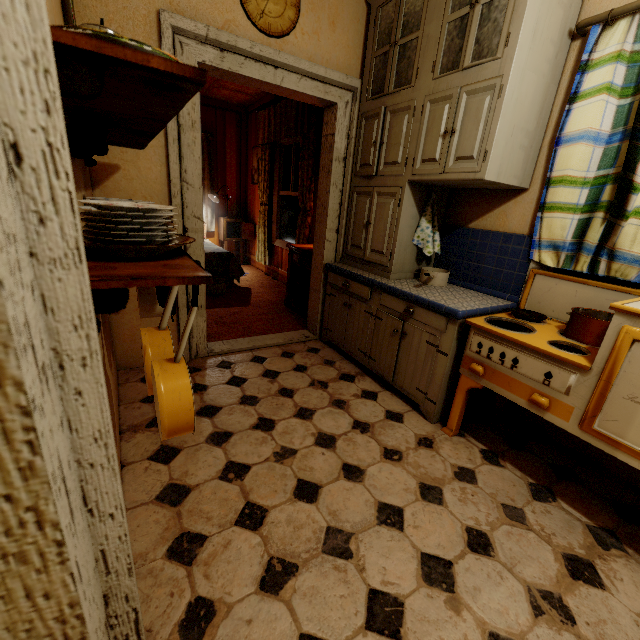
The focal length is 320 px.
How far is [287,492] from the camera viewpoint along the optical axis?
5.11 ft

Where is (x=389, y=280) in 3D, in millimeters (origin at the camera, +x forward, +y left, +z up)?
(2525, -548, 312)

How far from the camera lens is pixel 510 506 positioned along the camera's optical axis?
62.9 inches

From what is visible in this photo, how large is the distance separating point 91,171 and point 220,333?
5.62ft

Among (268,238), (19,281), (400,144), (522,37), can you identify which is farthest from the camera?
(268,238)

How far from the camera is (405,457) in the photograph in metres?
1.85

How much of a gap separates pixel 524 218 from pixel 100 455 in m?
2.54

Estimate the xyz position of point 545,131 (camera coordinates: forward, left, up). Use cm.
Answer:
(199, -140, 117)

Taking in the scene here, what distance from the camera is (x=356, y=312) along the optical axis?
274 cm

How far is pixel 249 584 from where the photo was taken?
46.1 inches

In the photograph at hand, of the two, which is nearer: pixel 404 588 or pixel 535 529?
pixel 404 588

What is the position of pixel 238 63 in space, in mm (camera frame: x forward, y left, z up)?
(2182, 556, 1749)

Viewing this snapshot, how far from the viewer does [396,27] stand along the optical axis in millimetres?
2252

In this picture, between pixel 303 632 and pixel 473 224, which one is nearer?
pixel 303 632

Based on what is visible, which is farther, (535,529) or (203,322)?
(203,322)

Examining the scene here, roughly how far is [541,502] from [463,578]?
27.1 inches

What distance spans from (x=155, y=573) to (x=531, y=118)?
9.47ft

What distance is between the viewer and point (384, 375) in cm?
249

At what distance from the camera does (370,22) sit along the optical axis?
247 cm

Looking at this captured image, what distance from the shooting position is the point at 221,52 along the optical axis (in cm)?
211

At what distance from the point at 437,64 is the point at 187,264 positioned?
218cm

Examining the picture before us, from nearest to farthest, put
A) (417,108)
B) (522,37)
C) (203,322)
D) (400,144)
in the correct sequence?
(522,37), (417,108), (400,144), (203,322)

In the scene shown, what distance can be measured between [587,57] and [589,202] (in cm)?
76
